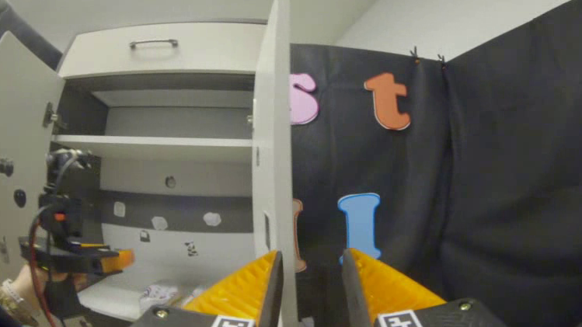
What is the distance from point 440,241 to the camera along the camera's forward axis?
81.8 cm

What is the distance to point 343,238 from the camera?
2.633ft

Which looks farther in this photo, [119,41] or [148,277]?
[148,277]

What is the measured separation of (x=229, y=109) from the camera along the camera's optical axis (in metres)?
0.733

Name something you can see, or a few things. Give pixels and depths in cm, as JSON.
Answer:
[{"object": "drawer", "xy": [161, 49], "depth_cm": 43.8}, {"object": "shoe", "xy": [159, 293], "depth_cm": 48.8}, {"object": "cabinet", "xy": [165, 95], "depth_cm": 58.9}]

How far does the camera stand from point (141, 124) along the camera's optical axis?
67.6cm

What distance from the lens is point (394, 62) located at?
3.209ft

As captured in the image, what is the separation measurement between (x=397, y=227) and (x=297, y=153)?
46.7 cm

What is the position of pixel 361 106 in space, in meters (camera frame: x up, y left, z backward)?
(0.248, -0.270, -0.901)

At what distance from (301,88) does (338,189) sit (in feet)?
1.465

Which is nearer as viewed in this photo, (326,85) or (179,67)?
(179,67)

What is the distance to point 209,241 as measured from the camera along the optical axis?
0.689m

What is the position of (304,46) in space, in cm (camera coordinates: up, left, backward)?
(58.6, -5.2, -98.7)

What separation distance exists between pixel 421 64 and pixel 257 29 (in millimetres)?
870

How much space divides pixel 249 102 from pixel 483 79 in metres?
0.939

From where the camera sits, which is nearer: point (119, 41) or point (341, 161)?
point (119, 41)

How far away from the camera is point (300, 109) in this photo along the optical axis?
0.880m

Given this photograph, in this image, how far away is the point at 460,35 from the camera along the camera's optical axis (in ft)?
3.103
